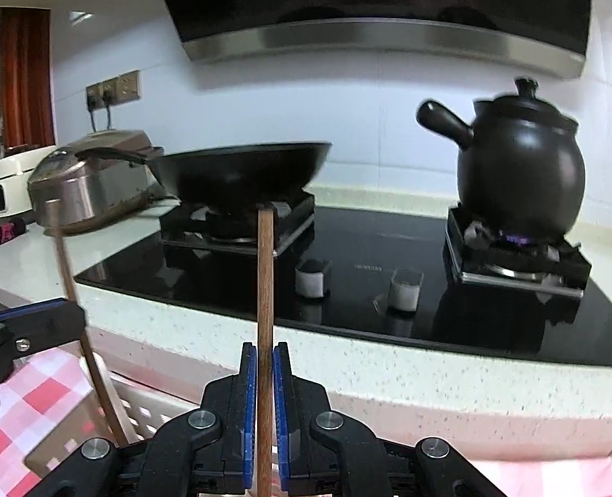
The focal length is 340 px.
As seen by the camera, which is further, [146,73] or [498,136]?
[146,73]

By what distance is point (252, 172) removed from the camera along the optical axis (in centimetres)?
44.2

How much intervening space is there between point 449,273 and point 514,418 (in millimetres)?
248

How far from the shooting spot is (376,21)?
54.8 centimetres

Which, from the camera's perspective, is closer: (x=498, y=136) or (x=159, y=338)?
(x=159, y=338)

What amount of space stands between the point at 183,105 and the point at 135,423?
0.859m

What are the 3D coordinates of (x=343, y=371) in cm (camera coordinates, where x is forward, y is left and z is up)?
(27.1, -3.3, -10.2)

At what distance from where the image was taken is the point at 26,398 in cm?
30.0

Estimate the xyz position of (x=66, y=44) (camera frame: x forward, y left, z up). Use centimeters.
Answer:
(84.7, 84.6, 79.0)

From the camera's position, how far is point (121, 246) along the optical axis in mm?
552

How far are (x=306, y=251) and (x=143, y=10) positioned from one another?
904 mm

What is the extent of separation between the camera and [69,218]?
0.610m

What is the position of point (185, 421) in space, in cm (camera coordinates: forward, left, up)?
(7.1, 2.9, -4.2)

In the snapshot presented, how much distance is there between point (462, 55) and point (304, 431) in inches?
31.46

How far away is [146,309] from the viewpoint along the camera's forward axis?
353 mm

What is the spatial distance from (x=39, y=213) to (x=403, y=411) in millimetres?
830

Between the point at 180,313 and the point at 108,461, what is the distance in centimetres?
31.2

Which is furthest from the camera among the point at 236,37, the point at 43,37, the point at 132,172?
the point at 43,37

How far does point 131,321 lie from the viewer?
33.0 cm

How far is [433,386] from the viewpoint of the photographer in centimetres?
25.0

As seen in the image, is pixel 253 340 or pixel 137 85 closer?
pixel 253 340

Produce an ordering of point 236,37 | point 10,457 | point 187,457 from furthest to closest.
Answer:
point 236,37
point 10,457
point 187,457

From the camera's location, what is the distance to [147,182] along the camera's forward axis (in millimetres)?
775
